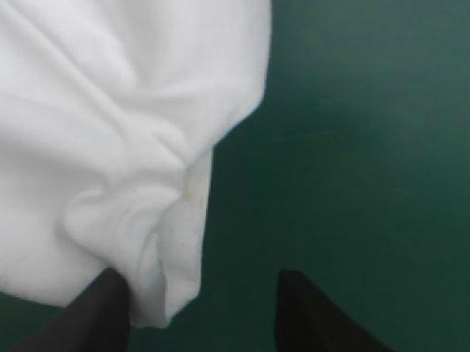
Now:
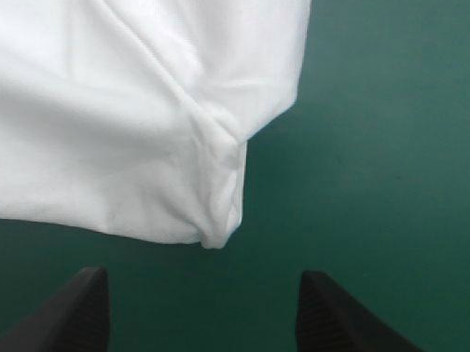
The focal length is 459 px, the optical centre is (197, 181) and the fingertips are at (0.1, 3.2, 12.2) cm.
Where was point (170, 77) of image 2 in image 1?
[89, 83]
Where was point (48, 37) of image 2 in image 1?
out of view
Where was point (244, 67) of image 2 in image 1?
[185, 66]
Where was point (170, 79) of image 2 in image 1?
[89, 86]
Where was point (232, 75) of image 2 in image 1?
[170, 78]
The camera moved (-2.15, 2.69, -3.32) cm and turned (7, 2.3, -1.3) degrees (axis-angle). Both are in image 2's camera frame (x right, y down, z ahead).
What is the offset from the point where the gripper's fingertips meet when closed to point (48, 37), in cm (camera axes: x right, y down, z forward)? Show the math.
In image 1: out of view, so can't triangulate
Estimated depth ≈ 18.0 cm
Right of the camera = (x - centre x) × depth / focal length = (48 - 197) × 18.0 / 459 = -5.8 cm
Down from the camera = (y - centre y) × depth / focal length = (37 - 181) × 18.0 / 459 = -5.6 cm
From the fingertips = (right, down, depth) - fingertips = (-5.8, -5.6, 18.0) - (0.1, 3.2, 12.2) = (-5.9, -8.8, 5.8) cm
If I closed now, would that point be between the fingertips? no
